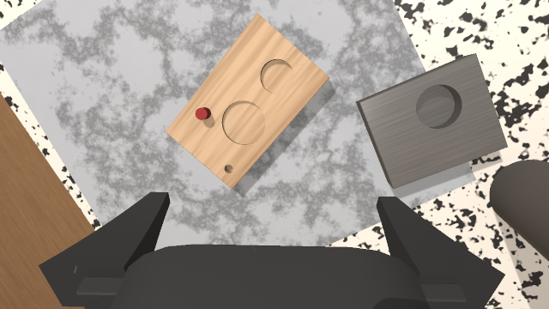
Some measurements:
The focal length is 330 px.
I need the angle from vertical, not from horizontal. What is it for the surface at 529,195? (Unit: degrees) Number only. 6
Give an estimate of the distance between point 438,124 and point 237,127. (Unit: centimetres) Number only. 15
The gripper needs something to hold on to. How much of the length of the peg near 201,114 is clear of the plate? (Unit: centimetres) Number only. 1
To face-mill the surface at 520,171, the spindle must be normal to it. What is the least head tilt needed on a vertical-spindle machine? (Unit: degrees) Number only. 84
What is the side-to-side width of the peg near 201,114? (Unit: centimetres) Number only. 1
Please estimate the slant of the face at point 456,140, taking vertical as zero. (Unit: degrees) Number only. 90
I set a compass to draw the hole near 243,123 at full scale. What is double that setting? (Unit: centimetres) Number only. 3
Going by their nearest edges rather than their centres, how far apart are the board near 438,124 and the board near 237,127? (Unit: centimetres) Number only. 3
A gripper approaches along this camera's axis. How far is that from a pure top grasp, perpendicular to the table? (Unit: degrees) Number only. 12
